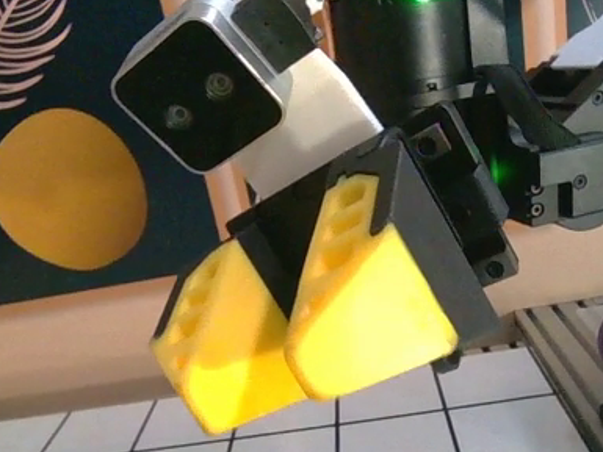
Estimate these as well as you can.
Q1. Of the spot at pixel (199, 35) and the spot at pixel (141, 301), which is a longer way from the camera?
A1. spot at pixel (141, 301)

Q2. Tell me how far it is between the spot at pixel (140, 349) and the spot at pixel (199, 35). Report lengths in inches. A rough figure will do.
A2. 25

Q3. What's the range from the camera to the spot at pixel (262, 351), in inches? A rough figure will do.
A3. 7

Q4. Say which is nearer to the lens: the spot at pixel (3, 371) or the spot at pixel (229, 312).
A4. spot at pixel (229, 312)

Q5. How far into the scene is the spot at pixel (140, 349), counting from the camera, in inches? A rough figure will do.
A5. 29

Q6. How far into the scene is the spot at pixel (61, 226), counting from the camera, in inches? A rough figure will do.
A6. 28

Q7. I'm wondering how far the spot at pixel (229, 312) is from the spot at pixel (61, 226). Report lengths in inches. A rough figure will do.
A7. 23

